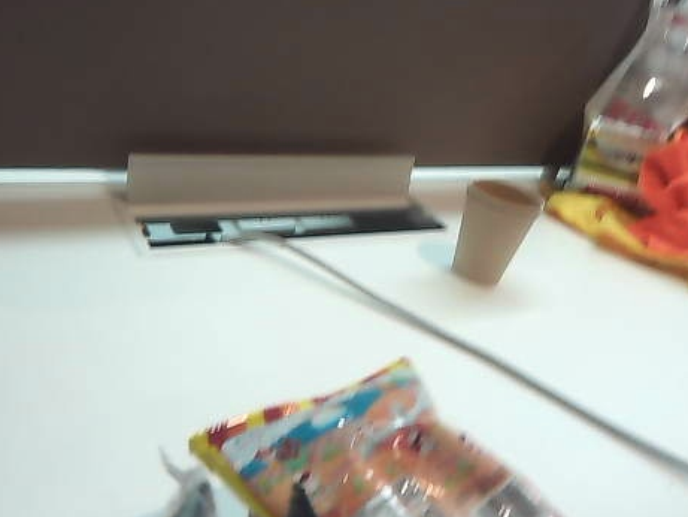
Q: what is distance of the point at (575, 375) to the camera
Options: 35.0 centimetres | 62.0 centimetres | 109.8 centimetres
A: 62.0 centimetres
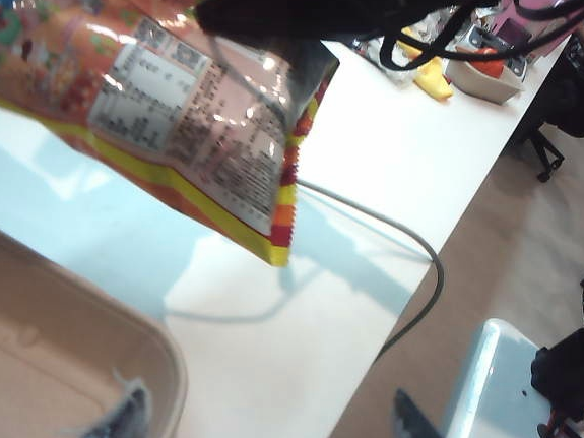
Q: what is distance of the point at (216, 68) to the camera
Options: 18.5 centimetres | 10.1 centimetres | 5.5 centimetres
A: 18.5 centimetres
